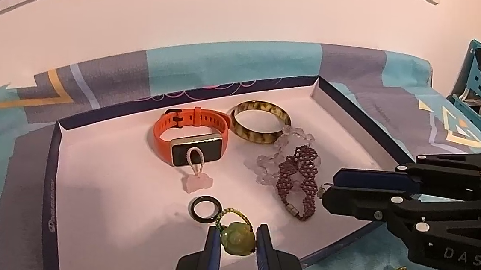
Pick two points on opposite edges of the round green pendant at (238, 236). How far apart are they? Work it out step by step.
True span ≈ 1.6 cm
Edges: (238, 221), (238, 255)
Span in pixels = 255 − 221 = 34 px
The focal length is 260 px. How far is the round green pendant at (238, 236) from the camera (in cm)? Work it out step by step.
Distance = focal length × true span ÷ span in pixels = 260 × 1.6 ÷ 34 = 12.2 cm
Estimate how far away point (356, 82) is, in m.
0.40
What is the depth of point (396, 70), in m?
0.44
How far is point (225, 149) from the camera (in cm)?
23.3
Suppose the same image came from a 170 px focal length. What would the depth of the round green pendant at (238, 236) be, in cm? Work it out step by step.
Distance = focal length × true span ÷ span in pixels = 170 × 1.6 ÷ 34 = 8.0 cm
